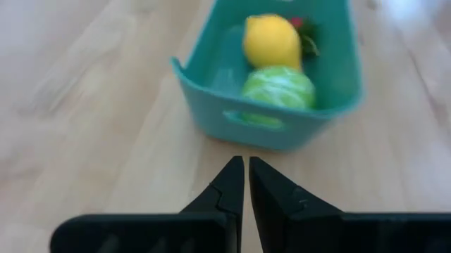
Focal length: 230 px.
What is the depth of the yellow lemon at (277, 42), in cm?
18.2
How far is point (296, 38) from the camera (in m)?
0.178
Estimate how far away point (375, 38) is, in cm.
25.2
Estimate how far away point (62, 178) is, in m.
0.139
